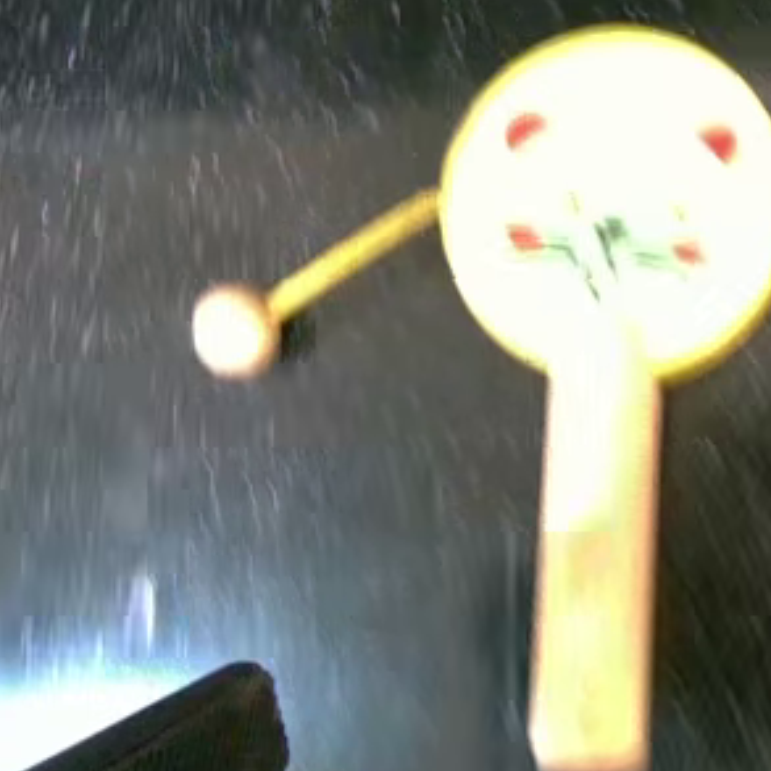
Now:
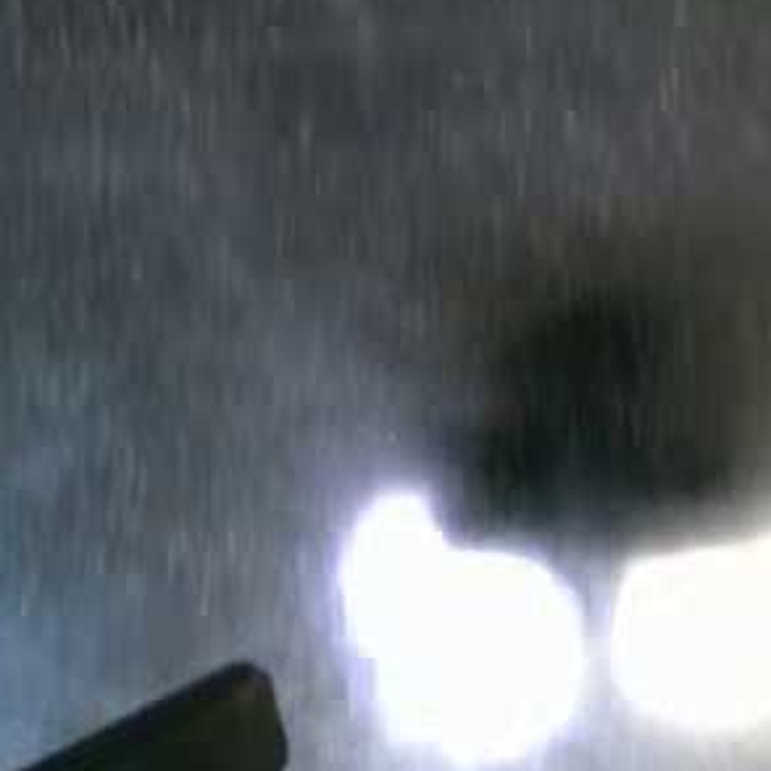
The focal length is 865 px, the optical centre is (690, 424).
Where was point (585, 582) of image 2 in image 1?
out of view
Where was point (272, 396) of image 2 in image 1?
out of view
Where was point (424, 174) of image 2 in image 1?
out of view
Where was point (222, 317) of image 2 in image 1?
out of view
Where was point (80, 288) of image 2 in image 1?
out of view
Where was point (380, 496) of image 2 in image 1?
out of view
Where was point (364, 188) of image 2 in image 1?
out of view
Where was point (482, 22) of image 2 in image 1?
out of view
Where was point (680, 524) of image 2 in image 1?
out of view
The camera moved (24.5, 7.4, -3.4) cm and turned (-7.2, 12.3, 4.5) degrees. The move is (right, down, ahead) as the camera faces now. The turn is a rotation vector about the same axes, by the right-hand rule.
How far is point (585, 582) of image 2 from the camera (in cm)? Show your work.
In image 1: out of view, so can't triangulate
Depth ≈ 19.8 cm
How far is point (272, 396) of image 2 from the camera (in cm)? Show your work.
In image 1: out of view, so can't triangulate
Depth ≈ 18.6 cm
